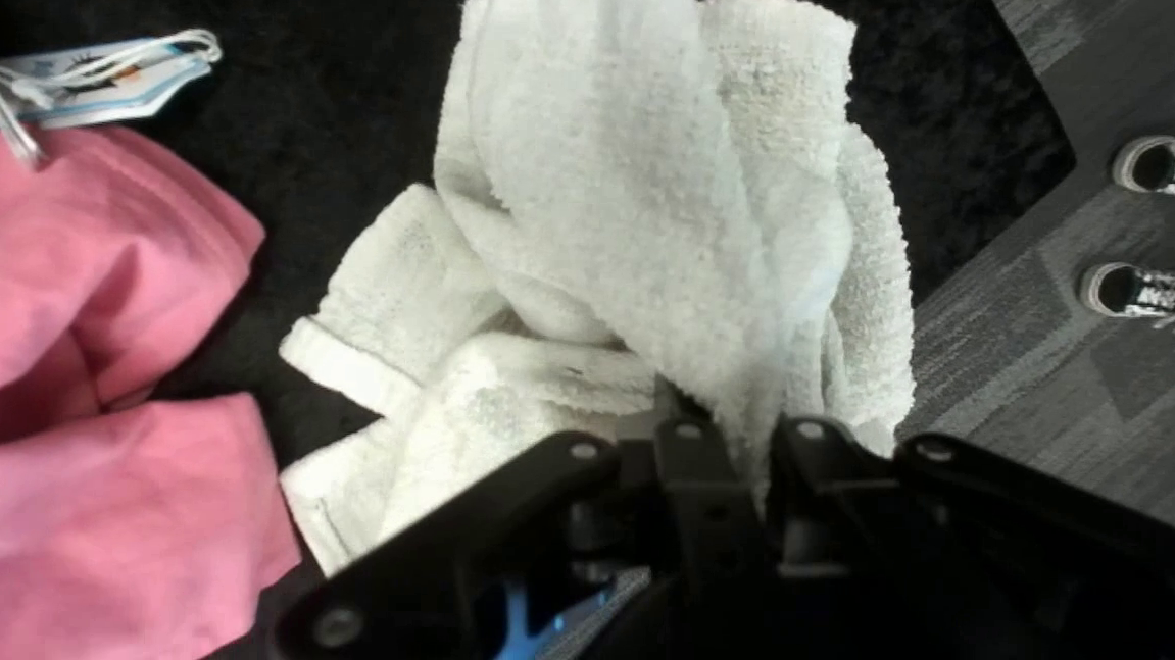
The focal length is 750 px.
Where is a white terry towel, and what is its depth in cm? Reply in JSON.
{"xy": [670, 233], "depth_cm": 14.7}
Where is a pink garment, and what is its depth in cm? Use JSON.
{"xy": [106, 541], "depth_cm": 18.7}
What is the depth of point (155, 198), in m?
0.183
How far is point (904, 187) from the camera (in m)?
0.251
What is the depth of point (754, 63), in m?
0.164
